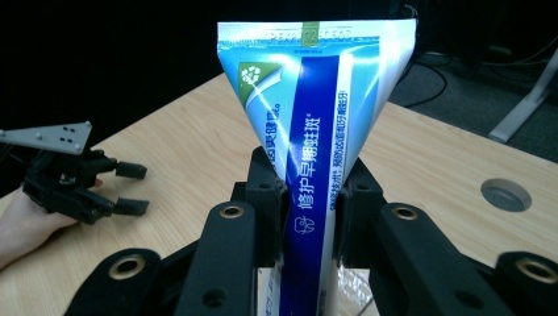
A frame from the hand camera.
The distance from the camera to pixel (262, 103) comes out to 76 mm.
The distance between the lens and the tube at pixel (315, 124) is 74 mm.
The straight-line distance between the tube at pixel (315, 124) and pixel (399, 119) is 420 mm.
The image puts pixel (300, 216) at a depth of 78 mm.
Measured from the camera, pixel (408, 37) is 71 mm away.
